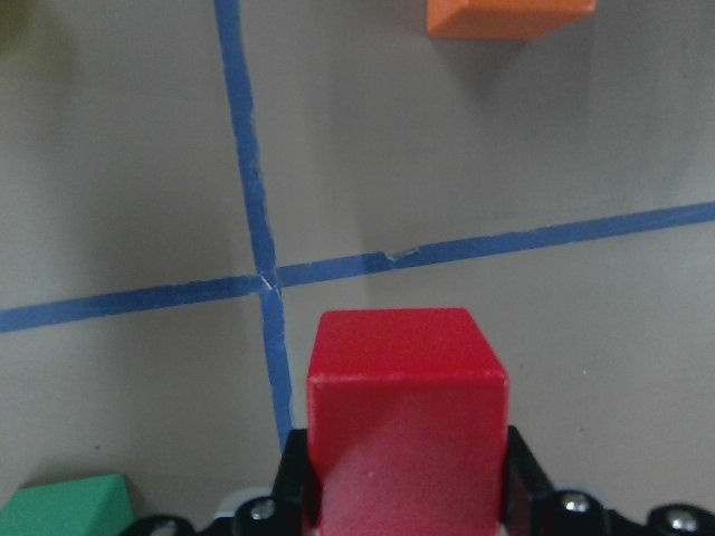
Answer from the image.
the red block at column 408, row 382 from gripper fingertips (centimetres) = 3.7
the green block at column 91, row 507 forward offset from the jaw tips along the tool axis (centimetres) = 4.0
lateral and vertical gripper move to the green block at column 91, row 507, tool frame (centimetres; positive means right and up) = (-11.9, -4.1)
